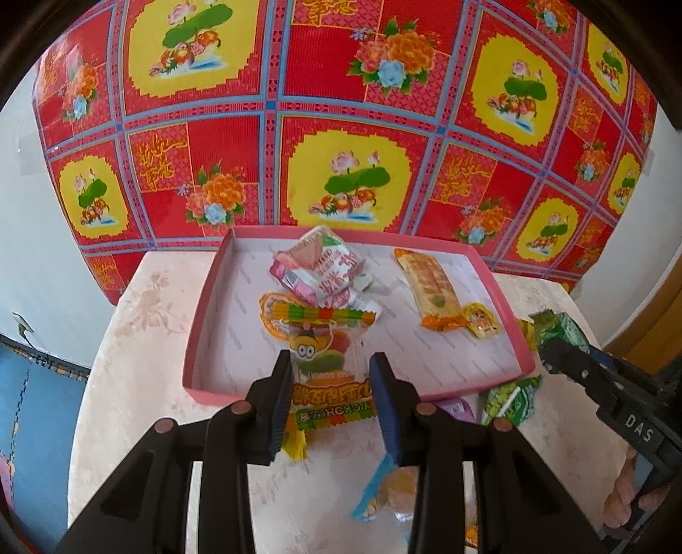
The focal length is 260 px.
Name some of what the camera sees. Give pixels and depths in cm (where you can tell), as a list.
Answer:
- orange wafer bar (431,286): 23.2 cm
- clear gummy packet (324,354)
- purple pack (458,411)
- pink pouch (320,269): 21.4 cm
- shallow pink tray (205,375): 16.7 cm

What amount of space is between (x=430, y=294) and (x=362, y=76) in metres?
0.20

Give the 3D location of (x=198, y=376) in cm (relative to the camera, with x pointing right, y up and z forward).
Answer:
(-9.2, -6.0, 15.8)

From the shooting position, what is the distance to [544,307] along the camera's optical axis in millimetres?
270

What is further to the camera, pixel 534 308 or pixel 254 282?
pixel 534 308

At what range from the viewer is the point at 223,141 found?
0.18 m

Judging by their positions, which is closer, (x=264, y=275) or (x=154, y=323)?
(x=154, y=323)

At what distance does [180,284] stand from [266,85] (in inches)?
7.65

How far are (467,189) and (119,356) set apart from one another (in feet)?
1.19

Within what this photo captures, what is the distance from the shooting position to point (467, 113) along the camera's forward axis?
16.8cm

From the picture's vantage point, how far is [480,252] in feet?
0.95

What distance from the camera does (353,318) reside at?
12.0 cm

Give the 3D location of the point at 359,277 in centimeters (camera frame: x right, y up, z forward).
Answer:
(2.6, 1.2, 23.6)

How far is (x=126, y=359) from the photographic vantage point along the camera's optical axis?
161mm

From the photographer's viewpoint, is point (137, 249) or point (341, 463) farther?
point (137, 249)

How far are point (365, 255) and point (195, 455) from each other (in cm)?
24.5

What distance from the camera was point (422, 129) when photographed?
0.18 metres

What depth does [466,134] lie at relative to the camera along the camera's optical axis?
0.18m
